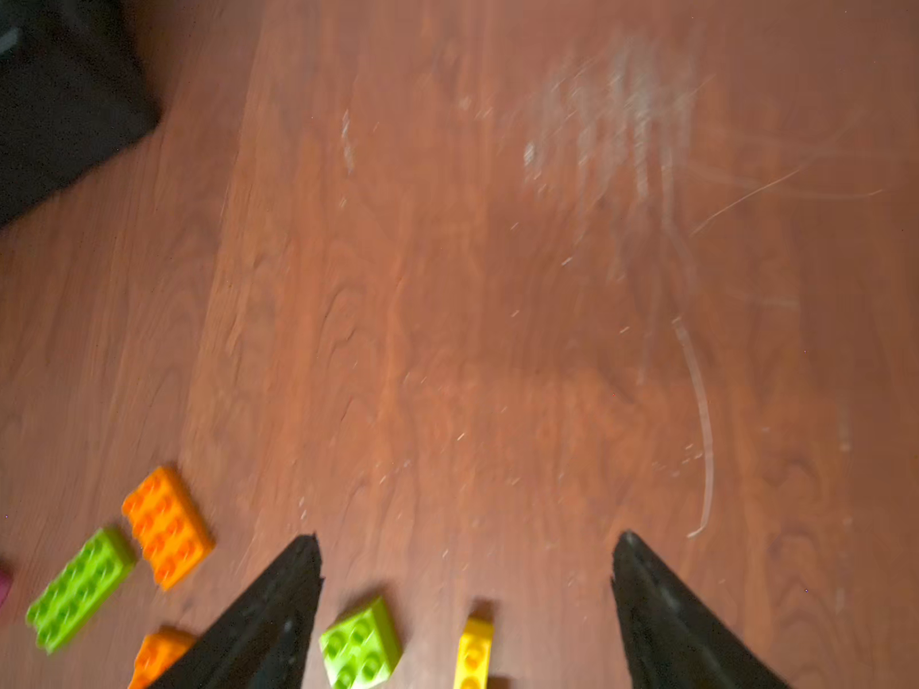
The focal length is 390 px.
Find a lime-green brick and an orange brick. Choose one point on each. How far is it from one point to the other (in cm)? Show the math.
Lime-green brick: pixel (101, 565), depth ≈ 25.1 cm
Orange brick: pixel (166, 522), depth ≈ 24.8 cm
Difference across the image ≈ 5.3 cm
Depth difference = 25.1 - 24.8 = 0.3 cm
Total distance = √(difference across the image² + depth difference²) = √(5.3² + 0.3²) = 5.3 cm
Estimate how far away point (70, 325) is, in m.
0.304
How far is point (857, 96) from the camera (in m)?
0.249
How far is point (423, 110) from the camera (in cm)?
29.6
